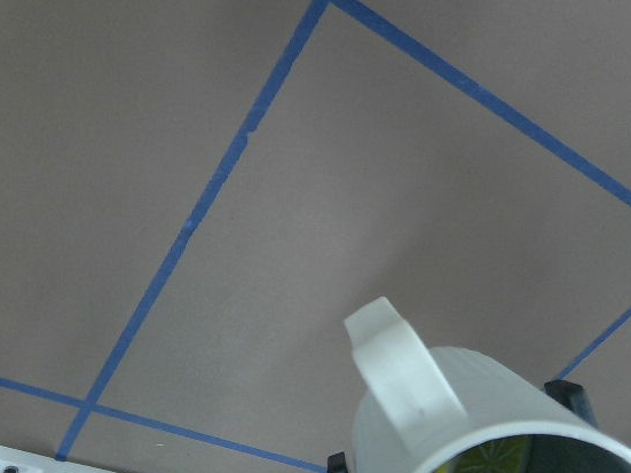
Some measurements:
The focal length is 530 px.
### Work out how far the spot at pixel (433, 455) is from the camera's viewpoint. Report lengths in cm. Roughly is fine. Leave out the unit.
15

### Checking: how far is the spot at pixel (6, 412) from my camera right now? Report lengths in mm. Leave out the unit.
461

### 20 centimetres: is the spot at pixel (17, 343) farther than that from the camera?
Yes.

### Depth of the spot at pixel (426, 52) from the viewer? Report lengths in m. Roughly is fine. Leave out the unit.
0.34

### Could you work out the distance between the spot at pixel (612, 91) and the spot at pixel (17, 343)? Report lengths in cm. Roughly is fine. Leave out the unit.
48

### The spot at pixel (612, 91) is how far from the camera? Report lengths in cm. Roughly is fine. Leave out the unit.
37

